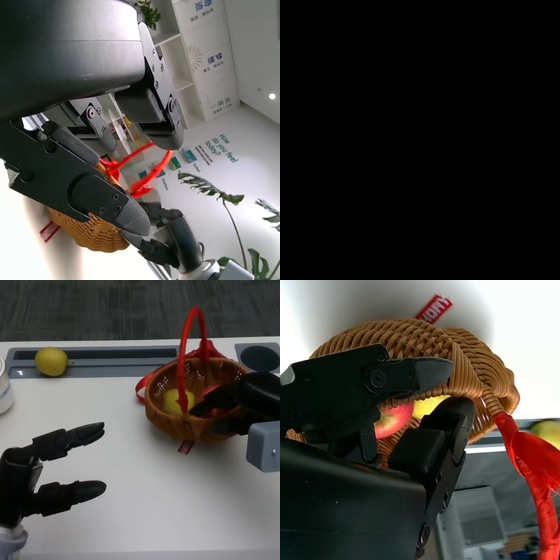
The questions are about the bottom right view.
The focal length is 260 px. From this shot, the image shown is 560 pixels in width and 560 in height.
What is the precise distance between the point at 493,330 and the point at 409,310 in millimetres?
100

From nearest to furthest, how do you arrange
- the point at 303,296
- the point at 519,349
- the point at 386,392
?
the point at 386,392 → the point at 303,296 → the point at 519,349

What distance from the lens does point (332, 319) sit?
235mm

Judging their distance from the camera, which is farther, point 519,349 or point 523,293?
point 519,349

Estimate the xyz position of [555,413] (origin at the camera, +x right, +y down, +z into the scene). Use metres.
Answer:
(0.242, -0.012, 0.453)

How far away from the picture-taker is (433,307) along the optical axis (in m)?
0.242

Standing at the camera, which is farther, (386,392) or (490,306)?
(490,306)

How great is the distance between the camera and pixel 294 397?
0.072 meters

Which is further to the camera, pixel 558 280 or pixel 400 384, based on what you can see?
pixel 558 280

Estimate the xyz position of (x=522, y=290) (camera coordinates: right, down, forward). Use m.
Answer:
(0.099, -0.126, 0.244)

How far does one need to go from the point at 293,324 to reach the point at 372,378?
0.629 feet

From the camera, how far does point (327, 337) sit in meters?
0.251

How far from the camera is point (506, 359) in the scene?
1.061 feet

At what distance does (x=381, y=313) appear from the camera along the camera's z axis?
239mm

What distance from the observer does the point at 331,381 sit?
0.255 ft

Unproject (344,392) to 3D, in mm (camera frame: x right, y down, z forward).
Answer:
(-23, -8, 79)

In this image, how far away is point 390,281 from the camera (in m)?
0.214

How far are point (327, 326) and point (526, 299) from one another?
197 mm

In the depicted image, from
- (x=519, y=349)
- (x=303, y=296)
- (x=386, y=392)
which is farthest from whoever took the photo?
(x=519, y=349)

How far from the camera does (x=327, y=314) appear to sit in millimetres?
230

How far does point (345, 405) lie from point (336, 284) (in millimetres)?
172

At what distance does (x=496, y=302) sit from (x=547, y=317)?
2.85 inches

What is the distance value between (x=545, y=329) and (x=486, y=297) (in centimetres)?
9.7
